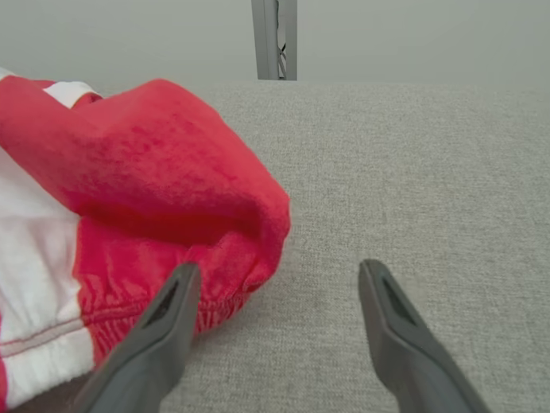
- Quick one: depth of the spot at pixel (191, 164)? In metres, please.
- 0.122 m
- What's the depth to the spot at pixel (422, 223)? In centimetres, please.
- 19.3 cm
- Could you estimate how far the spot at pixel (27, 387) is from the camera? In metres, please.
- 0.102 m
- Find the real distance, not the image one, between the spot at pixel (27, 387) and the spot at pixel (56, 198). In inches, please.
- 2.6 in
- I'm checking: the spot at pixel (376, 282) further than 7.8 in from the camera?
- no
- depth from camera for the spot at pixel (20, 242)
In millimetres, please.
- 124 mm
